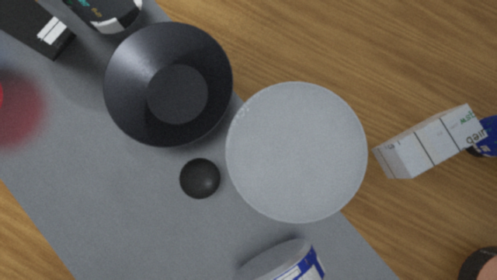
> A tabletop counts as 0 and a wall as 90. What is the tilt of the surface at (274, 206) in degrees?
around 26 deg
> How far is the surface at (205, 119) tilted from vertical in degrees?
around 38 deg
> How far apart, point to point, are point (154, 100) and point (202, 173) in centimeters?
around 11.1 centimeters
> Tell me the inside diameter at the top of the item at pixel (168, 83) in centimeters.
around 13.1 centimeters
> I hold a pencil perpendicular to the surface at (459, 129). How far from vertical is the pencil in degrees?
around 0 deg
